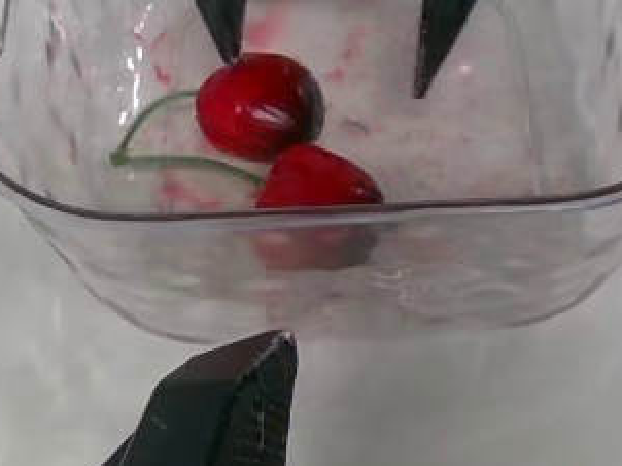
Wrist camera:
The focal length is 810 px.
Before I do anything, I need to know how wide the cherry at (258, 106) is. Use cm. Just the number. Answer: 3.0
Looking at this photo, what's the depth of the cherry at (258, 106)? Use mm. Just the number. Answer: 197
